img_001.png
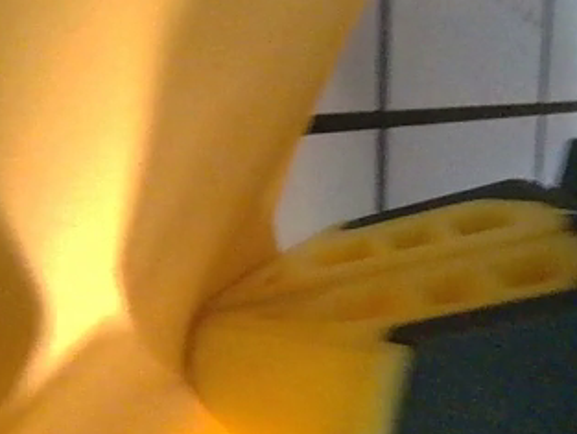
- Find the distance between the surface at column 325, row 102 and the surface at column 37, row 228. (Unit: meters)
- approx 0.073m
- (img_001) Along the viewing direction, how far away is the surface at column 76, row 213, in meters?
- I'd estimate 0.104m.
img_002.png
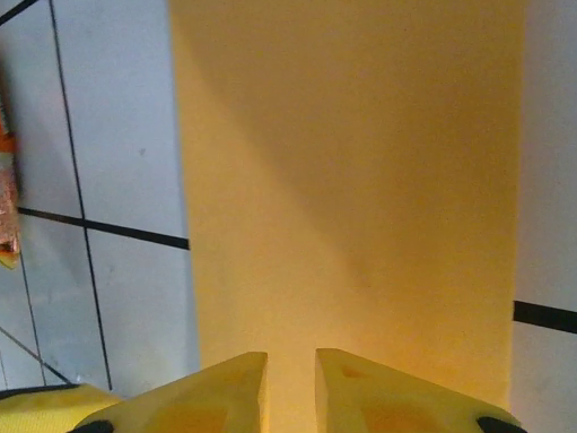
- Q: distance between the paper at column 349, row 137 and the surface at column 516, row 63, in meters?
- Around 0.035m, point to point.
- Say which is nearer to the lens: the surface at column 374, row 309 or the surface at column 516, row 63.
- The surface at column 516, row 63, it seems.
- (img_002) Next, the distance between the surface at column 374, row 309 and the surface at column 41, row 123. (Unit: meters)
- 0.189m or so.
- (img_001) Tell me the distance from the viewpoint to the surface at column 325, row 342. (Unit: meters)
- 0.105m from the camera.
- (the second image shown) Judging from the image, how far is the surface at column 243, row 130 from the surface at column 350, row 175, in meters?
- I get 0.036m.
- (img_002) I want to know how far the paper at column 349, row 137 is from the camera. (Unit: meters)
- Approximately 0.098m.
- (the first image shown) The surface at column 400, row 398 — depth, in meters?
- 0.101m, roughly.
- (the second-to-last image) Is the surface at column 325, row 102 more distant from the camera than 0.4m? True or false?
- false
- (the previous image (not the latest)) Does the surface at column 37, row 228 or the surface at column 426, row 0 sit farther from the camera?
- Farther: the surface at column 426, row 0
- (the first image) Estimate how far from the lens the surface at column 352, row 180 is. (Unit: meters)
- Maybe 0.164m.
